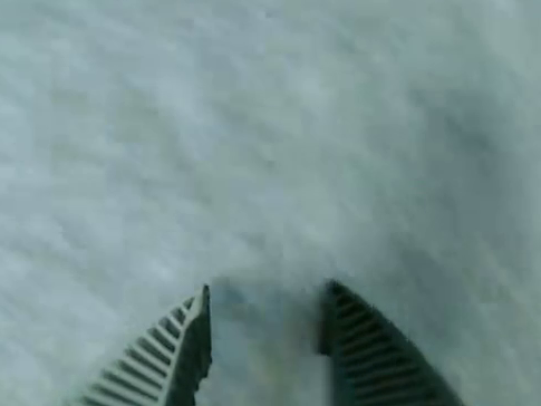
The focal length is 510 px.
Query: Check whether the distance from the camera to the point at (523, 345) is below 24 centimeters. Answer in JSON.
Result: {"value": true}
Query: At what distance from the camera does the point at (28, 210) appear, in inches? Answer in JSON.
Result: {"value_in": 5.0}
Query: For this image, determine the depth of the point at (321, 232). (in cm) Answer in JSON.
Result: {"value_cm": 13.1}
